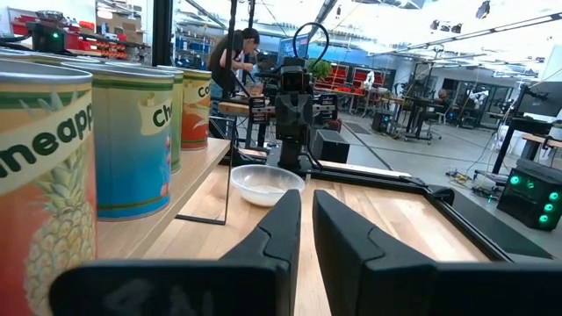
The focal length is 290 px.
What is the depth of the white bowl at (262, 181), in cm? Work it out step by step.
Actual span ≈ 14.7 cm
Opposite edges: (234, 185), (304, 185)
Span in the image = 304 − 234 = 70 px
Depth = focal length × actual span ÷ span in the image = 290 × 14.7 ÷ 70 = 60.9 cm
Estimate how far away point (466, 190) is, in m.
3.796
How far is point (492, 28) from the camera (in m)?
4.866
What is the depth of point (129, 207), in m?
0.190
